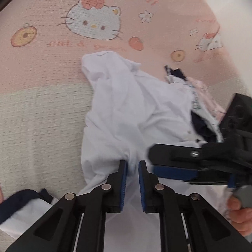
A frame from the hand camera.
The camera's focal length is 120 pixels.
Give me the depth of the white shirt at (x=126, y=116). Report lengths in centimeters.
Around 17 centimeters.

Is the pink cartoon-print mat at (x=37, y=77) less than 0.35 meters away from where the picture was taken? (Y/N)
Y

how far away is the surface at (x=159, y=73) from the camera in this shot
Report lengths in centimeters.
35 centimeters, roughly.

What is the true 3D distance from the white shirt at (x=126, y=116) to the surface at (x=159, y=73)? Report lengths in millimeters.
The distance is about 262 millimeters.

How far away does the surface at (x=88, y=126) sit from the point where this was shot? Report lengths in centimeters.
15 centimeters.

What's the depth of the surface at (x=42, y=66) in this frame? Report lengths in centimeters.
Depth: 16 centimeters.

